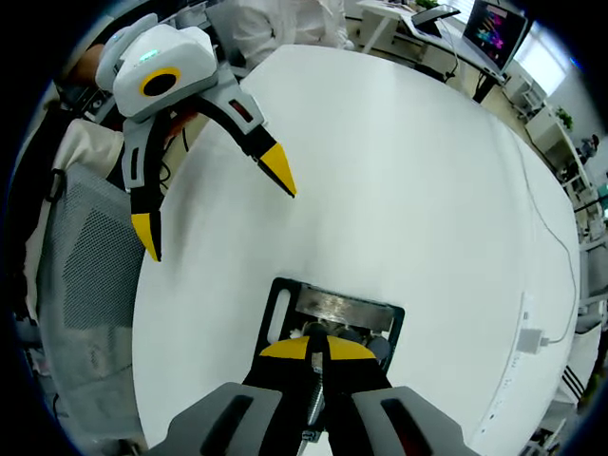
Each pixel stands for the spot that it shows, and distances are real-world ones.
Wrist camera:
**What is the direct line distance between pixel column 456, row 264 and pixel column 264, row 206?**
About 237 millimetres, straight-line.

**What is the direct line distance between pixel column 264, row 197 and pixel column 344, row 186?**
About 89 millimetres, straight-line.

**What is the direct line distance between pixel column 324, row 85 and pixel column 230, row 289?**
About 336 millimetres, straight-line.

